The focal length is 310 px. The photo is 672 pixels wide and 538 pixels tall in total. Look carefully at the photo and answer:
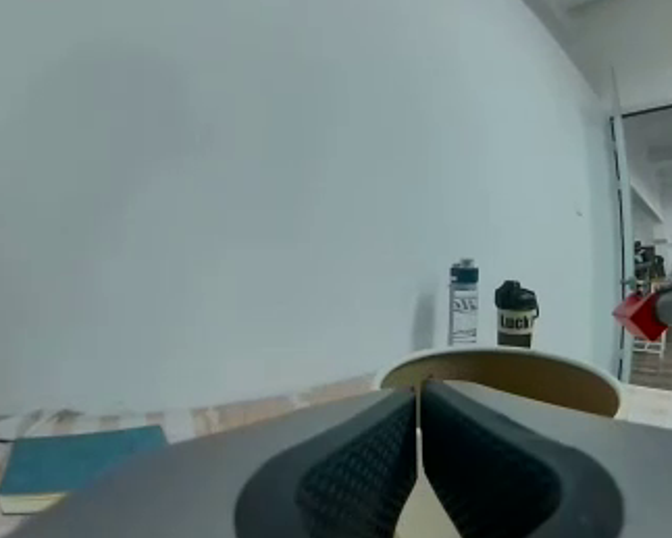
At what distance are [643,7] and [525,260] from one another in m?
2.560

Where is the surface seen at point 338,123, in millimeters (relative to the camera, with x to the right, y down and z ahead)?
(-6, -315, 646)

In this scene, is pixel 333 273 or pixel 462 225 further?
pixel 462 225

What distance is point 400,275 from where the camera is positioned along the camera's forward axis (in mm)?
753

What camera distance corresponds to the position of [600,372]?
181mm

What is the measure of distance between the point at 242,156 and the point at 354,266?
1.045ft

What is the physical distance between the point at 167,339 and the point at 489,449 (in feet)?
1.837

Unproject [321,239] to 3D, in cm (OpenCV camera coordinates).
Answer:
(-3.1, -5.9, 65.0)

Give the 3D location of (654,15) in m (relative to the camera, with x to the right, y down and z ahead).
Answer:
(2.318, -1.952, 1.099)

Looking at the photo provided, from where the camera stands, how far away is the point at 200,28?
493 mm

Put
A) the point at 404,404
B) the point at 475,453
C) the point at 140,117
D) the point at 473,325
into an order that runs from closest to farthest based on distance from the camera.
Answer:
the point at 475,453
the point at 404,404
the point at 140,117
the point at 473,325

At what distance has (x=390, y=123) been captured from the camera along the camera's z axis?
714mm

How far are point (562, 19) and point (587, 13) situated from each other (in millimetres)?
355

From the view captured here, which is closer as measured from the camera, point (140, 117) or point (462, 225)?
point (140, 117)

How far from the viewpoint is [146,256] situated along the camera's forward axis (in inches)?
19.82

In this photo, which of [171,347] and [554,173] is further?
[554,173]

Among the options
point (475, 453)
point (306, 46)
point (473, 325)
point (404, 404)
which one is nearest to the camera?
point (475, 453)

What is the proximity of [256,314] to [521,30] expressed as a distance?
1.623 m

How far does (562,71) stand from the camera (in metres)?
1.291

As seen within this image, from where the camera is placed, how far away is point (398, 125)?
2.378 feet

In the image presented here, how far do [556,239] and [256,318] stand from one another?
1.317m

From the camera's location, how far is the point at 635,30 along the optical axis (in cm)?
127.1

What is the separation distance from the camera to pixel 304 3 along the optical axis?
0.576 m
